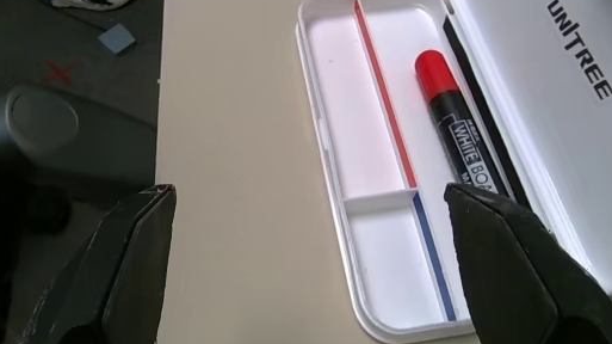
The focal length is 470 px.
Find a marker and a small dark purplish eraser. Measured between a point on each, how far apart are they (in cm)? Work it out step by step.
Marker: at (470, 159), depth ≈ 21.9 cm
Small dark purplish eraser: at (118, 40), depth ≈ 129.0 cm
Difference across the image ≈ 63.1 cm
Depth difference = 129.0 - 21.9 = 107.1 cm
Total distance = sqrt(difference across the image^2 + depth difference^2) = sqrt(63.1^2 + 107.1^2) = 124.3 cm
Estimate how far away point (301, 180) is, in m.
0.23
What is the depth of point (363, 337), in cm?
19.8
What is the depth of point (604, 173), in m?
0.18
